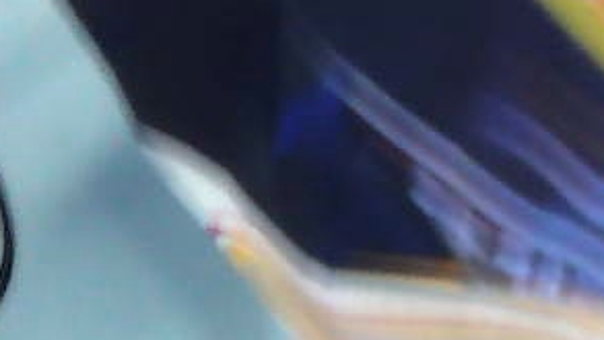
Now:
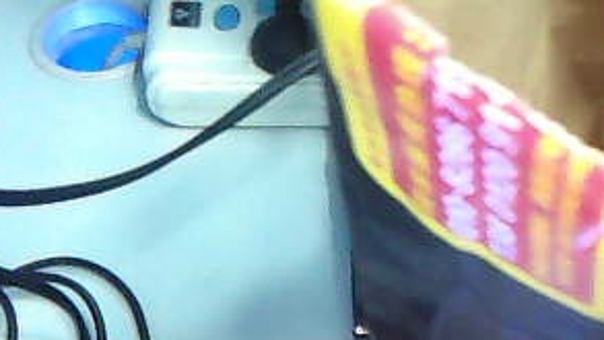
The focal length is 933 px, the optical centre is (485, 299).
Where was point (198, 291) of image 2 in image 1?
[56, 150]
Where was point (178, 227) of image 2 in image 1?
[31, 89]
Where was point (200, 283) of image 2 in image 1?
[57, 141]
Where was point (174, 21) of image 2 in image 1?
out of view
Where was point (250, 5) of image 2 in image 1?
out of view
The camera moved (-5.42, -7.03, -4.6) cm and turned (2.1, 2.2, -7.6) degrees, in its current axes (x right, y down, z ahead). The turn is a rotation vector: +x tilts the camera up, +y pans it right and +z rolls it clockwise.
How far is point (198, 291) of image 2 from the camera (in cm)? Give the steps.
In image 1: (56, 150)
Lens distortion: small
Without the rotation = (56, 150) rotated by (-2.1, -2.2, 7.6) degrees = (36, 124)
Parallax in y = 124 - 291 = -167 px
Pixels from centre = 124 - 299 = -175 px
Depth = (focal length · move down - pixels from centre · move ahead) / parallax = (933 · (-7.03) - (-175) · (-4.6)) / (-167) = (-6558.99 - 805) / (-167) = -7363.99 / (-167) = 44.1 cm
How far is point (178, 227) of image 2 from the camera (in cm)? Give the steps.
In image 1: (31, 89)
Lens distortion: small
Without the rotation = (31, 89) rotated by (-2.1, -2.2, 7.6) degrees = (20, 60)
Parallax in y = 60 - 227 = -167 px
Pixels from centre = 60 - 299 = -239 px
Depth = (focal length · move down - pixels from centre · move ahead) / parallax = (933 · (-7.03) - (-239) · (-4.6)) / (-167) = (-6558.99 - 1099.4) / (-167) = -7658.39 / (-167) = 45.9 cm
